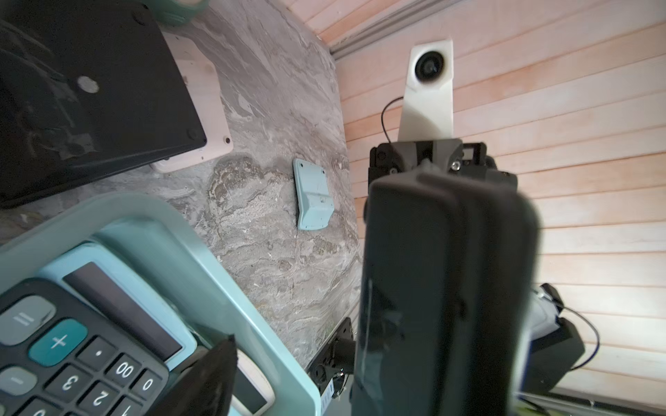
Query: Name the horizontal direction in the image that the black face-down calculator at pixel 90,89 should be moved to align with the gripper.
Result: right
Query: On screen, must the tub at pixel 248,308 move down or up to reach the black face-down calculator at pixel 90,89?
Result: up
Query: Should the robot shift its gripper right or left to close the space between the gripper and the tub at pixel 248,308?
Result: left
